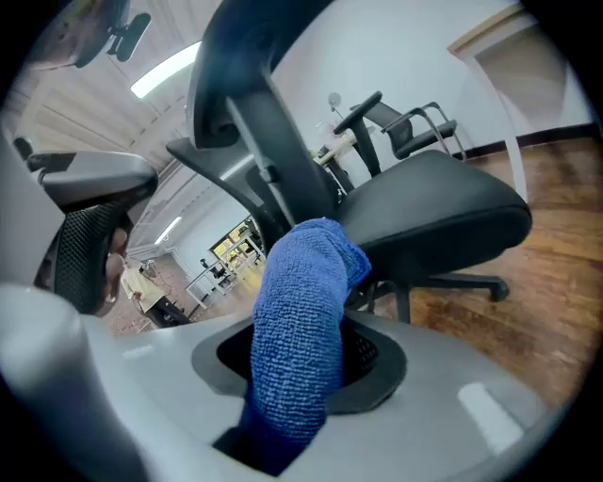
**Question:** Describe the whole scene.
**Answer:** A gripper-mounted camera looks out over an indoor office-like room, with a cloth close to the lens and an office chair just beyond it. Another chair stands near the far wall, and a person and some tables can be seen in the background on the left. The floor on the right looks like wood.

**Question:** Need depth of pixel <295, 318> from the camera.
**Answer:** About 6.1cm from the camera.

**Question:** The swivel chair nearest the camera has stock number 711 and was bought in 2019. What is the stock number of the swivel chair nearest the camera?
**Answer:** 711

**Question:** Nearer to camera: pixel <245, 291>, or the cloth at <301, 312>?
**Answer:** The cloth at <301, 312> is nearer.

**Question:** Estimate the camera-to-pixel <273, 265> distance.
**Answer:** 8.6cm or so.

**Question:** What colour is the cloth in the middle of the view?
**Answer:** Blue

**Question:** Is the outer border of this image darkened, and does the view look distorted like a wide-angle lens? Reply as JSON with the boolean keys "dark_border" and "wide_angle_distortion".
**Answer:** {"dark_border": true, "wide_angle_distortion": true}

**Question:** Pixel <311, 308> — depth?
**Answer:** 6.3cm, roughly.

